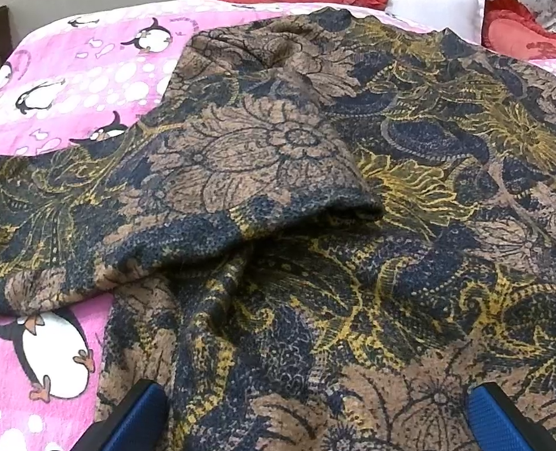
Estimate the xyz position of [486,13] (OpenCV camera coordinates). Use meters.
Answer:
(0.524, -0.598, 0.723)

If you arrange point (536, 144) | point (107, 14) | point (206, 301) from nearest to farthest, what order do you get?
point (206, 301), point (536, 144), point (107, 14)

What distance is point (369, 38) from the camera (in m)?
0.274

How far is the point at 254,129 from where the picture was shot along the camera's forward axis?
17.0cm

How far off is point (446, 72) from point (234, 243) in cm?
24.3

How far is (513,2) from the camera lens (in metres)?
0.701

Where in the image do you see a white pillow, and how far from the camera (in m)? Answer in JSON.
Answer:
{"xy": [434, 3], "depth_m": 0.677}

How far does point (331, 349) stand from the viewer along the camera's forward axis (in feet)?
0.362

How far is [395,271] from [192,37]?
25.0 centimetres

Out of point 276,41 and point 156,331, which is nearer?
point 156,331

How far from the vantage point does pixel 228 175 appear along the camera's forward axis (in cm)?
14.7

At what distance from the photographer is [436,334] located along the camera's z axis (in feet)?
0.374

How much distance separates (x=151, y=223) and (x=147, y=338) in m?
0.043

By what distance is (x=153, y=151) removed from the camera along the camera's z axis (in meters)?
0.173

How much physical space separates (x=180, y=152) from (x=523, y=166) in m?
0.200

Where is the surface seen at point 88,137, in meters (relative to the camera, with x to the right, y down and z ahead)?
(-0.131, -0.064, 0.220)

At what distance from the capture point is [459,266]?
4.66 inches

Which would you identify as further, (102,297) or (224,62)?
(224,62)
